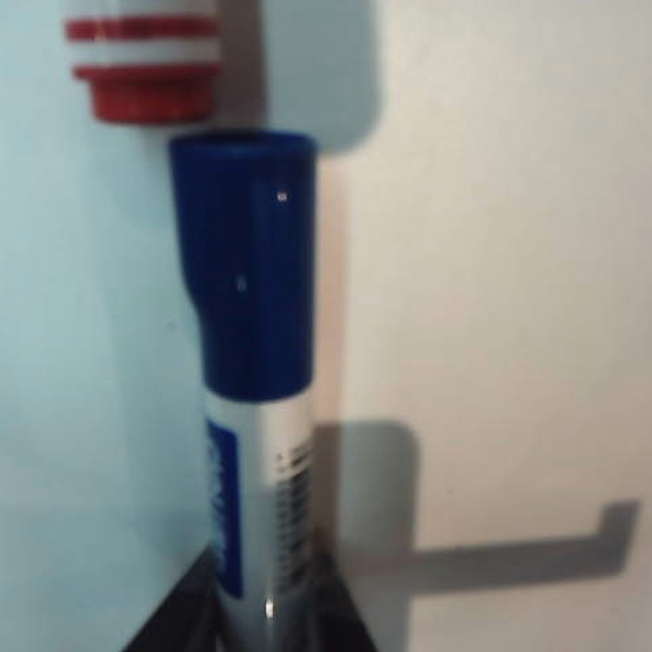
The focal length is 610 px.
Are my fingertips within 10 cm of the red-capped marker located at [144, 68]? yes
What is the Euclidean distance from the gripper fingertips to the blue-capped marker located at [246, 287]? 0.050 m
